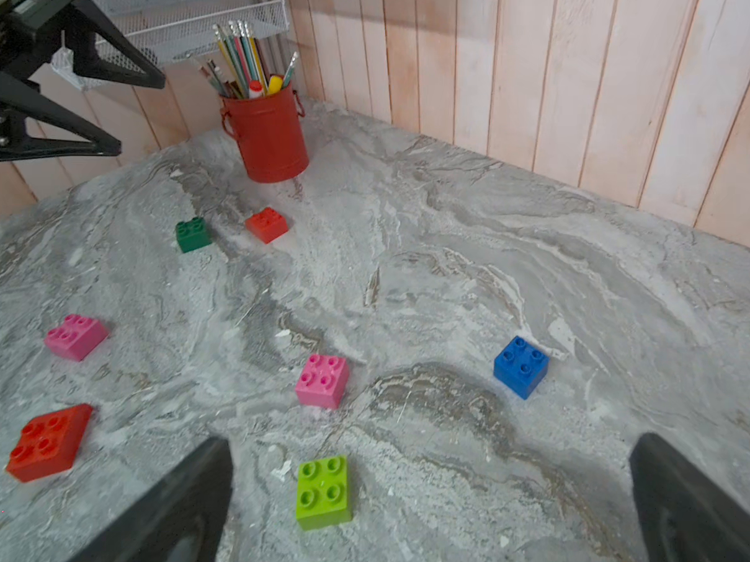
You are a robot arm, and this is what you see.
How far ahead, along the approach direction, is the blue brick at pixel (522, 364) from the gripper fingers?
7.4 inches.
What's the straight-line gap from fingertip to the red lego brick at pixel (51, 436)?
14.7 inches.
Measure how far the pink brick at pixel (324, 374) is from the gripper's fingertips.
10.6 inches.
am i left of the blue brick at pixel (522, 364)
(Y/N)
Y.
